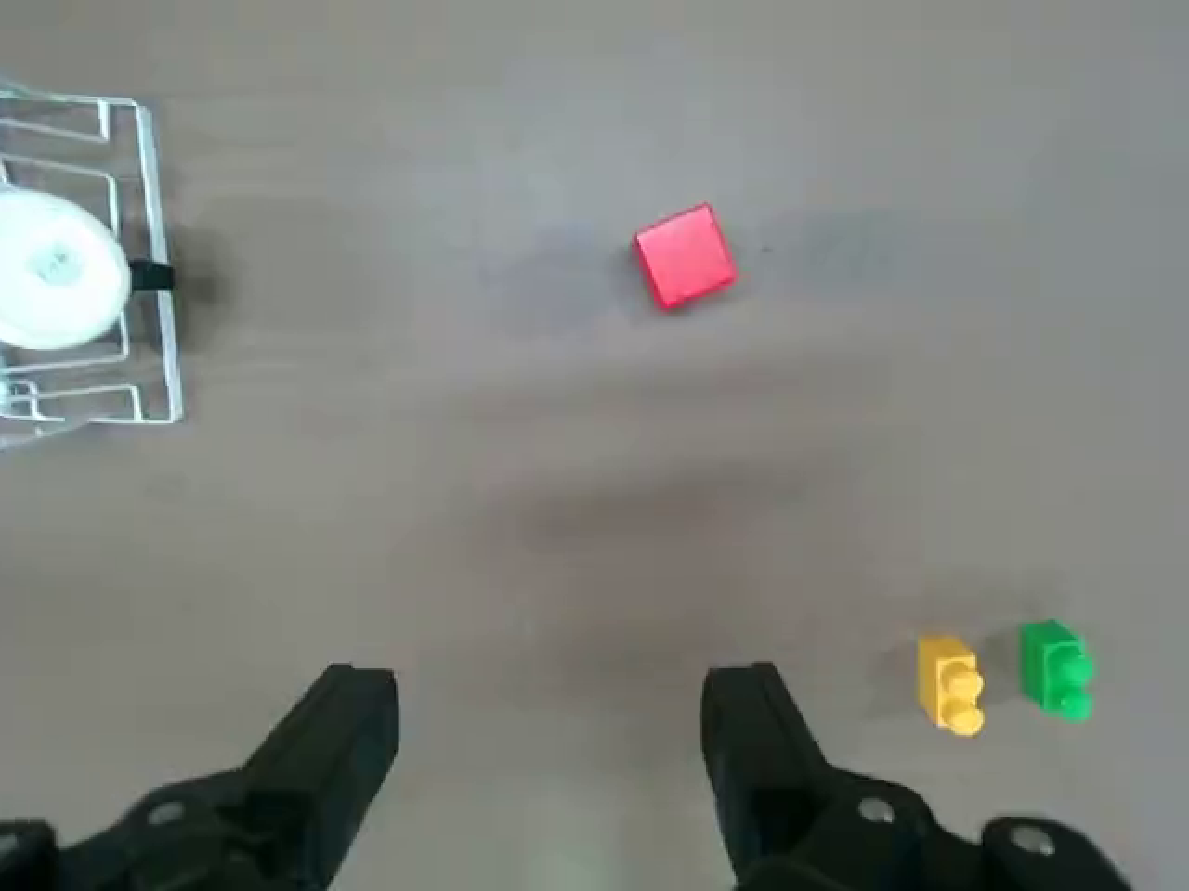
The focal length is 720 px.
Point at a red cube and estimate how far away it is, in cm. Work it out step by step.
Pixel: (682, 251)
Endpoints: (644, 274), (723, 241)
Size in the image = √((723 - 644)² + (274 - 241)²) = 86 px
True size ≈ 5.0 cm
Distance from the camera = focal length · true size / size in the image = 720 · 5.0 / 86 = 41.9 cm
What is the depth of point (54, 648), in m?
0.594
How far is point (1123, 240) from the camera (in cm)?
52.9
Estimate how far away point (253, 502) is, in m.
0.569
